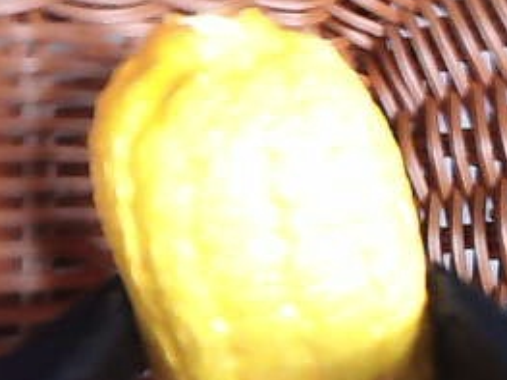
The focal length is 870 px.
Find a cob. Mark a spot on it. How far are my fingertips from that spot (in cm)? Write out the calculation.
Where the fingertips would meet: pixel (284, 294), depth ≈ 13.3 cm
Cob: pixel (270, 271), depth ≈ 13.1 cm
Forward = object depth - fingertip depth = 13.1 - 13.3 = -0.2 cm
Right of the fingertips ≈ -0.2 cm
Down from the fingertips ≈ -0.4 cm
Total distance = √(forward² + right² + down²) = √((-0.2)² + (-0.2)² + (-0.4)²) = 0.5 cm
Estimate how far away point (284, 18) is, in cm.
22.7
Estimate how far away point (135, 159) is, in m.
0.13
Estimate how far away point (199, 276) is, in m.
0.13
